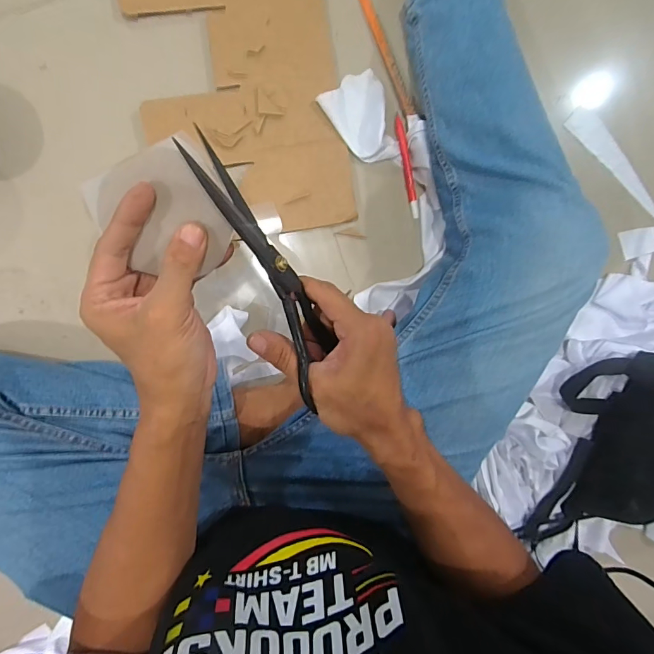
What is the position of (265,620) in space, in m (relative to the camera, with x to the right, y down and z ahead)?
(-0.045, 0.211, 0.300)

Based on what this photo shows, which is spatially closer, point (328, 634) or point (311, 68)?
point (328, 634)

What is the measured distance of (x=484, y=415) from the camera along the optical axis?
1.435 ft

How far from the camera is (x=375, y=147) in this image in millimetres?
520

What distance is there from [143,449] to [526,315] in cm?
36.5

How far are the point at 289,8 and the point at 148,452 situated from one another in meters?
0.537

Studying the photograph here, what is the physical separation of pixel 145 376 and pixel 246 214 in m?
0.125

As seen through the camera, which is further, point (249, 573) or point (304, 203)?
point (304, 203)

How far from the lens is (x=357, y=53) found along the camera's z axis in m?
0.521

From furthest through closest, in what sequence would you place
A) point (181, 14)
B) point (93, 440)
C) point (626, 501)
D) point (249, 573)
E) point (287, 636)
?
point (626, 501) → point (181, 14) → point (93, 440) → point (249, 573) → point (287, 636)

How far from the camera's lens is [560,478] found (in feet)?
1.940

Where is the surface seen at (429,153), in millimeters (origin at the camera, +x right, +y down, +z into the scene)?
(127, -216, 509)

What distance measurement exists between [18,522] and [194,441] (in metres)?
0.240

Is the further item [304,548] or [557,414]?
[557,414]

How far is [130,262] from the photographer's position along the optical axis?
274 millimetres

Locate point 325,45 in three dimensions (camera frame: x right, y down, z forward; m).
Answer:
(-0.003, -0.359, 0.512)

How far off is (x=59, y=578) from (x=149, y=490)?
0.208 m

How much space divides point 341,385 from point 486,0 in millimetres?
465

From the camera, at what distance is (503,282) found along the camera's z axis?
43.3cm

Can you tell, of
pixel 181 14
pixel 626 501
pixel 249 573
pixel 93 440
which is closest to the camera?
pixel 249 573

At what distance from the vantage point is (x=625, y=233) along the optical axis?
1.995 ft

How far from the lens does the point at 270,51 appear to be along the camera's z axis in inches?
19.58

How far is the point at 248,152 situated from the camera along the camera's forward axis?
1.639ft
